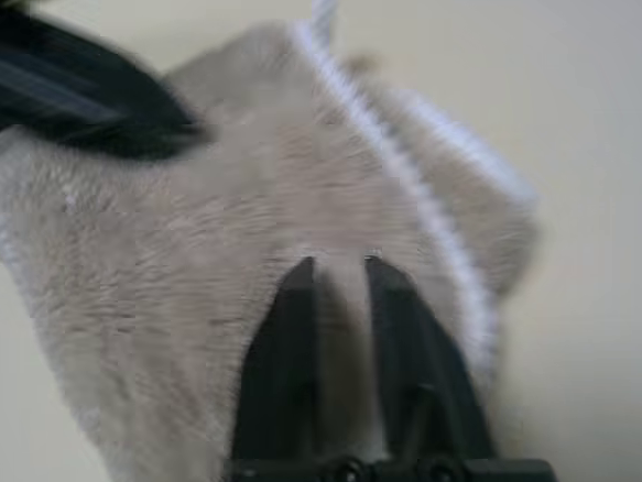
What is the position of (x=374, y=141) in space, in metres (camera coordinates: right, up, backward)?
(0.019, 0.035, -0.154)

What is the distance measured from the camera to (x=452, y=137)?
160mm

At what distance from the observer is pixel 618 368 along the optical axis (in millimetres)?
126

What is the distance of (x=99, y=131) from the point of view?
166 mm

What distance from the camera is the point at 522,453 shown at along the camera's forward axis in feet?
0.399

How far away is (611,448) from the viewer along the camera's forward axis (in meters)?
0.118

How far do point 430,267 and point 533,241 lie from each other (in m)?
0.041

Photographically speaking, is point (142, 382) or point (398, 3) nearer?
point (142, 382)

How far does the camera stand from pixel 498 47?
0.184 metres

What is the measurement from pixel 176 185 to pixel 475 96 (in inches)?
4.81

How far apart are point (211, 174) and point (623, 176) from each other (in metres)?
0.142

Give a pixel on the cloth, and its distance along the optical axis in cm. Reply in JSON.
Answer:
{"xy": [158, 270], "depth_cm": 14.4}

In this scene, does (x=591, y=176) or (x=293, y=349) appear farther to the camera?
(x=591, y=176)

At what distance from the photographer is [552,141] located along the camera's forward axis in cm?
16.0

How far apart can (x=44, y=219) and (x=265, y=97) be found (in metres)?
0.095

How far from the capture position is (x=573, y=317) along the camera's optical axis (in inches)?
5.29

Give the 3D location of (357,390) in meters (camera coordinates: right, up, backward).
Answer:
(0.010, -0.042, -0.122)

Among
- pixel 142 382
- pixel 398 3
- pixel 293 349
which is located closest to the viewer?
pixel 293 349
